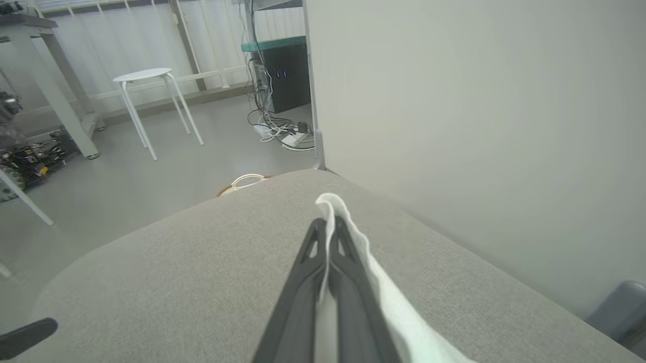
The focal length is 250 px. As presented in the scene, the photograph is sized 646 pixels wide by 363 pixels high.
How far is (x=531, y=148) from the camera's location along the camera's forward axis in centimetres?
44.6

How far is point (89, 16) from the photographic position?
2.040 meters

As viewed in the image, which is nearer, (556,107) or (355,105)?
(556,107)

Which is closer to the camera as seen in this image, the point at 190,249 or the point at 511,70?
the point at 190,249

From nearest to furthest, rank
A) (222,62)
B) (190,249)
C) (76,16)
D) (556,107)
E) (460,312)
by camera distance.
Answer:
(460,312) < (190,249) < (556,107) < (76,16) < (222,62)

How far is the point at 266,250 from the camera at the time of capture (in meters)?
0.320

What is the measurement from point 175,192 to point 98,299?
3.797 ft

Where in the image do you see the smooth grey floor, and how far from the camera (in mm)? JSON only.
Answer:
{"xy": [151, 176], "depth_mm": 1489}

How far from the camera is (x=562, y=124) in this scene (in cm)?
39.4

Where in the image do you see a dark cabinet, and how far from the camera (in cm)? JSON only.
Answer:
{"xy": [284, 76], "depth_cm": 203.2}

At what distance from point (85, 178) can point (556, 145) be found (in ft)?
7.354

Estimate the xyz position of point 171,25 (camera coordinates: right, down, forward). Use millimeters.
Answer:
(-1473, -1727, 2379)

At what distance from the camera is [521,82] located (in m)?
0.420

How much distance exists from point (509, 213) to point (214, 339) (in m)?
0.595

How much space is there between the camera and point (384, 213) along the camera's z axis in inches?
15.16

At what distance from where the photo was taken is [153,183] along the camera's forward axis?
1427 mm

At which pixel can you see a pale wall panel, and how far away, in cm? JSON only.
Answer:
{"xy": [453, 101], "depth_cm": 53.3}

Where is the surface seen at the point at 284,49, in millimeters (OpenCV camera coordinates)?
(-285, -1177, 1912)

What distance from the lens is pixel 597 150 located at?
1.208ft

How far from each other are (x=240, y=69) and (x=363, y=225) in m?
3.095
